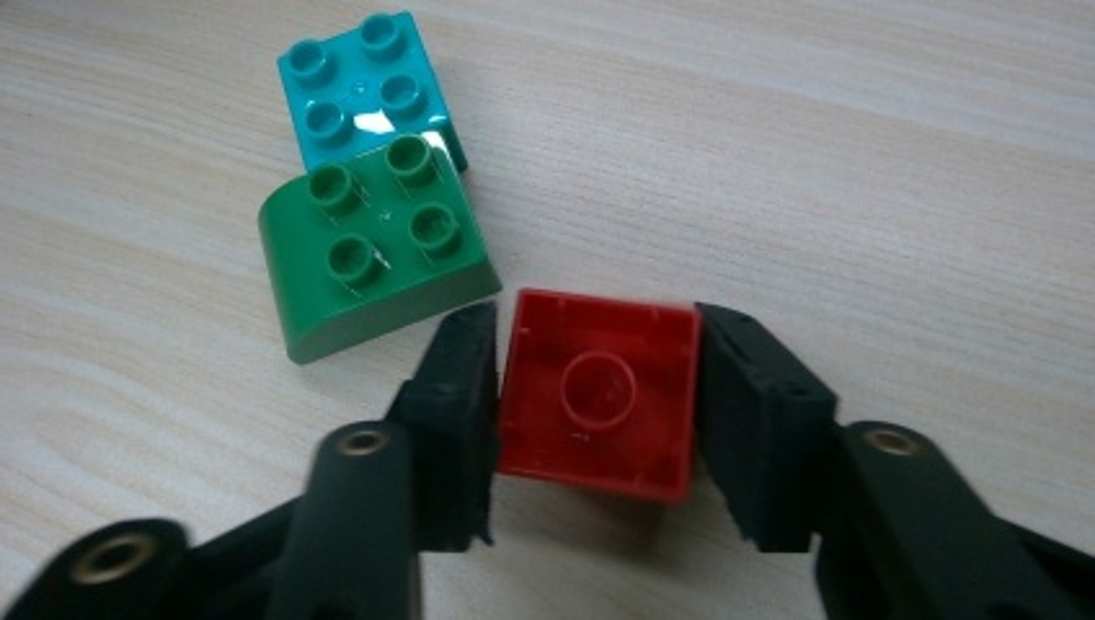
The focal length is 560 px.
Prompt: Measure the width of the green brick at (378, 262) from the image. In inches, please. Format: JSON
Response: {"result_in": 1.7}

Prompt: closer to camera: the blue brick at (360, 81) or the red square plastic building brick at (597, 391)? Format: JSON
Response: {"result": "red square plastic building brick"}

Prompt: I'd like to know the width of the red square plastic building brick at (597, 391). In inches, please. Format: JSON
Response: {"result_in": 1.2}

